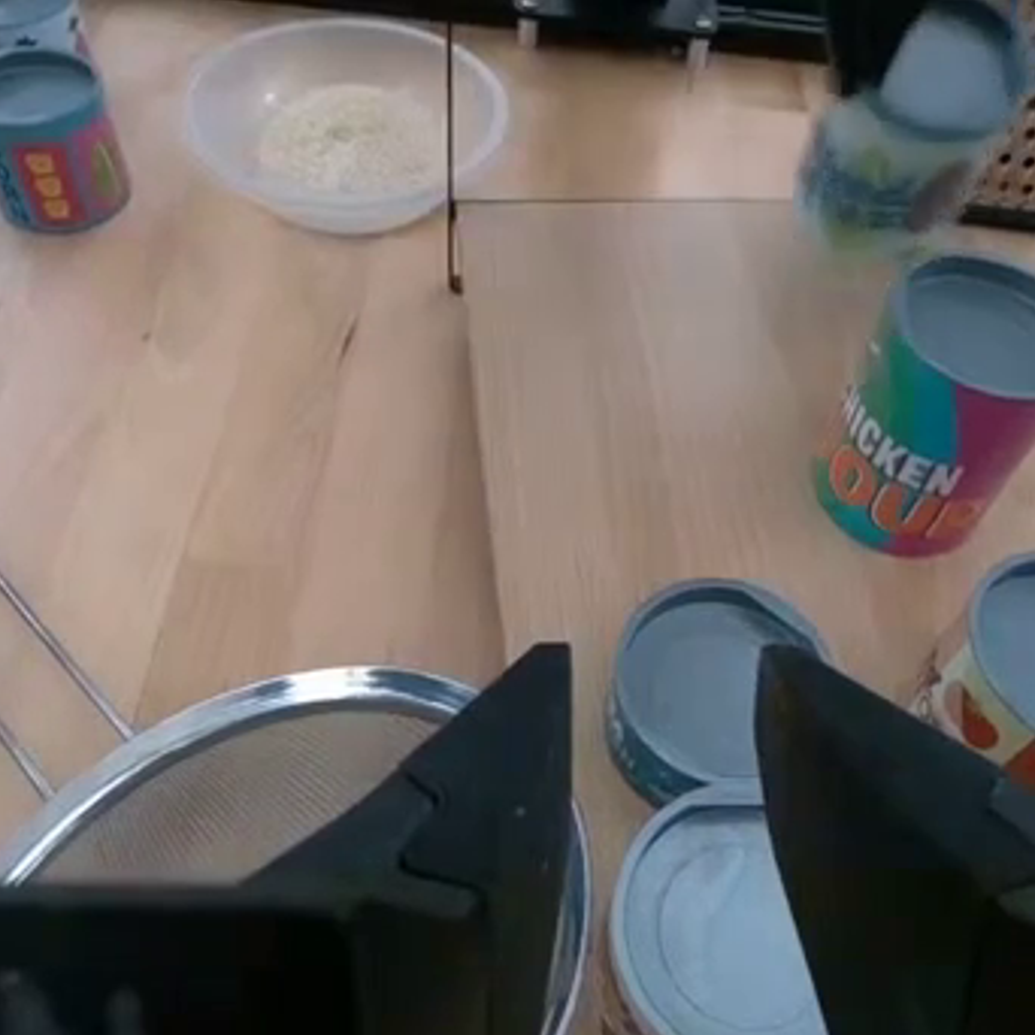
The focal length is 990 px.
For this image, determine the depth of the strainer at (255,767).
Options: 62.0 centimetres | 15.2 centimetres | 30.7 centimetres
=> 30.7 centimetres
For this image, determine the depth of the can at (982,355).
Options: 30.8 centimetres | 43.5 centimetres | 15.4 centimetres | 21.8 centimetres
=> 30.8 centimetres
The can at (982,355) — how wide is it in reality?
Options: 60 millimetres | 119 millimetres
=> 60 millimetres
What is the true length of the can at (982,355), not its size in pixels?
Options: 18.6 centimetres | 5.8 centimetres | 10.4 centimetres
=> 10.4 centimetres
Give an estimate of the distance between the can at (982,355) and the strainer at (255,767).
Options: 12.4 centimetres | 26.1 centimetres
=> 26.1 centimetres
